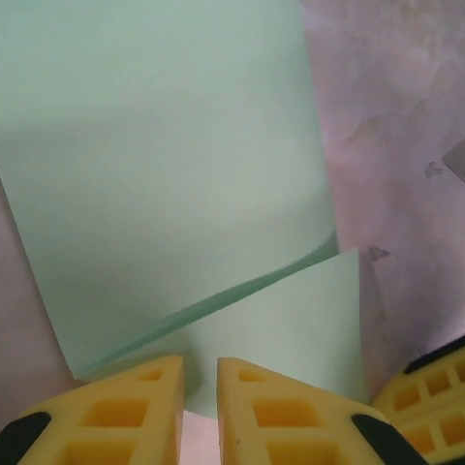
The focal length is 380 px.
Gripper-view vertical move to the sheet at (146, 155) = Up.
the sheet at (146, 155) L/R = Left.
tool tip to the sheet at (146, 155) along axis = 2.7 cm.
